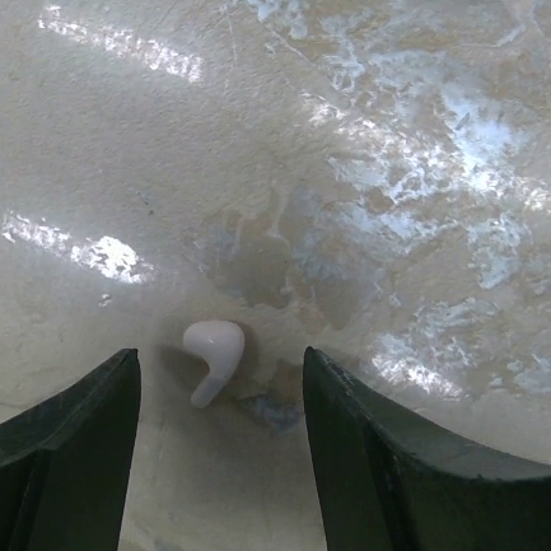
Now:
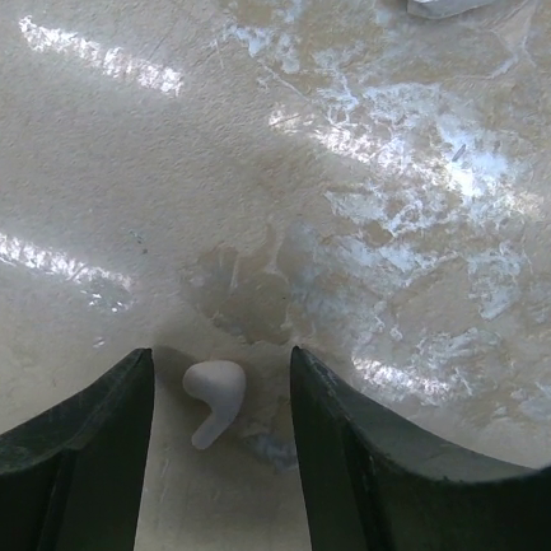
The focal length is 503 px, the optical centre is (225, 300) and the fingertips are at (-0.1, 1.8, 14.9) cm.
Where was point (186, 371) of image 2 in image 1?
[187, 329]
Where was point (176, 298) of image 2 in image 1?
[180, 259]
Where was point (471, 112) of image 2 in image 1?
[476, 81]
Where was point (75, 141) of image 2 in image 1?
[88, 103]
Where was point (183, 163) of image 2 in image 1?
[191, 126]
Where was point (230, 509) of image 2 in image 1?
[226, 470]
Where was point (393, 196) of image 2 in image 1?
[396, 163]
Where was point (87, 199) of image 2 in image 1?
[97, 159]
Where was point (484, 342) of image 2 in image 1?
[482, 313]
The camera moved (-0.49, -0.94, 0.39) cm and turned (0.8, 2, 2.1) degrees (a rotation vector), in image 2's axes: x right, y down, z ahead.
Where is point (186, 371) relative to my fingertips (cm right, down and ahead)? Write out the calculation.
Match in image 1: (187, 329)
Lens distortion: small
With the camera's turn undone = (187, 329) rotated by (-0.8, -2, -2.1) degrees = (170, 338)
Disparity in y = 338 - 371 = -33 px
Pixels from centre = 338 - 300 = 38 px
Depth = (focal length * move down - pixels from centre * move ahead) / disparity = (503 * (-0.94) - 38 * 0.39) / (-33) = (-472.82 - 14.82) / (-33) = -487.64 / (-33) = 14.8 cm
Right of the camera = (x - centre x) * depth / focal length = (186 - 225) * 14.8 / 503 = -1.1 cm
Down from the camera = (y - centre y) * depth / focal length = (371 - 300) * 14.8 / 503 = 2.1 cm
From the fingertips = (right, down, depth) - fingertips = (-1.1, 2.1, 14.8) - (-0.1, 1.8, 14.9) = (-1.0, 0.3, -0.1) cm
Between the fingers? yes
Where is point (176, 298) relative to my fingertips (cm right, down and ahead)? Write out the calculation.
Match in image 1: (180, 259)
Lens distortion: small
With the camera's turn undone = (180, 259) rotated by (-0.8, -2, -2.1) degrees = (161, 268)
Disparity in y = 268 - 298 = -30 px
Pixels from centre = 268 - 300 = -32 px
Depth = (focal length * move down - pixels from centre * move ahead) / disparity = (503 * (-0.94) - (-32) * 0.39) / (-30) = (-472.82 - (-12.48)) / (-30) = -460.34 / (-30) = 15.3 cm
Right of the camera = (x - centre x) * depth / focal length = (176 - 225) * 15.3 / 503 = -1.5 cm
Down from the camera = (y - centre y) * depth / focal length = (298 - 300) * 15.3 / 503 = -0.1 cm
From the fingertips = (right, down, depth) - fingertips = (-1.5, -0.1, 15.3) - (-0.1, 1.8, 14.9) = (-1.4, -1.9, 0.4) cm
Between the fingers? no
